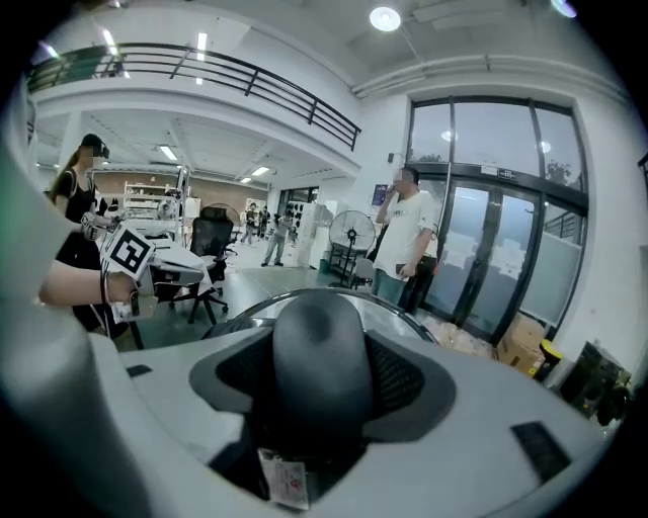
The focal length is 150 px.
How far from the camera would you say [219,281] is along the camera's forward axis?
6.723 ft

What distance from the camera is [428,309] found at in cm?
241.8

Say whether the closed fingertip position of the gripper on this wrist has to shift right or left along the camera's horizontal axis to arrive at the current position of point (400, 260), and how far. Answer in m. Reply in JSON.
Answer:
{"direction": "right", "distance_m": 0.613}

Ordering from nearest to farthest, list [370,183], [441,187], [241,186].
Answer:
[441,187] → [370,183] → [241,186]

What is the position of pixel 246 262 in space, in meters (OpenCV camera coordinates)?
(-1.815, 0.148, 3.475)

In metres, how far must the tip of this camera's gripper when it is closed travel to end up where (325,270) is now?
3.326

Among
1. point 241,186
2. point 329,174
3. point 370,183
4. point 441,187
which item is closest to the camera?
point 441,187

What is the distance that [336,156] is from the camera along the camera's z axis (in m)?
2.805

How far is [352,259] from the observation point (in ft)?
10.906

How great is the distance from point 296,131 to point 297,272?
2672 mm

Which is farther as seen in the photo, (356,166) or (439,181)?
(356,166)

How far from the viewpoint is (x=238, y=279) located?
2.277 meters

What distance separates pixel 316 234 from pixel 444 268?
2795mm

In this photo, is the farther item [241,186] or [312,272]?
[241,186]

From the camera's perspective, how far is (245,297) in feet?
6.031

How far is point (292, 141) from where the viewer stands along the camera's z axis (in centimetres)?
219.1

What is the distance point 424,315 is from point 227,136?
16.843 feet

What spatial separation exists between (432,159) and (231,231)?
3.607 meters

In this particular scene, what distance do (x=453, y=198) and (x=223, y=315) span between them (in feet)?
12.327

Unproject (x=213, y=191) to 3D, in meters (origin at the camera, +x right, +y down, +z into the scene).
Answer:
(-4.236, -2.529, 4.977)

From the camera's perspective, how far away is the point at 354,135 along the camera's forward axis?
311.9 cm

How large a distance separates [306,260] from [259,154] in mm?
2885

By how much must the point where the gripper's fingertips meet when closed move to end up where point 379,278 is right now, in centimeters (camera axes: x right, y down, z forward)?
(52.0, 14.7, 120.7)

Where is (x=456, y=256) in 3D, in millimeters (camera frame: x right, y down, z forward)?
(2265, 1, 2096)

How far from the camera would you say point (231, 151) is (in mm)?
3130

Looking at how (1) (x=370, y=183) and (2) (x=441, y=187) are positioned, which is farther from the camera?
(1) (x=370, y=183)

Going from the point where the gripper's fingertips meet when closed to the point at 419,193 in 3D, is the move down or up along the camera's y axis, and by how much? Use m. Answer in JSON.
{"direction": "up", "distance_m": 0.561}
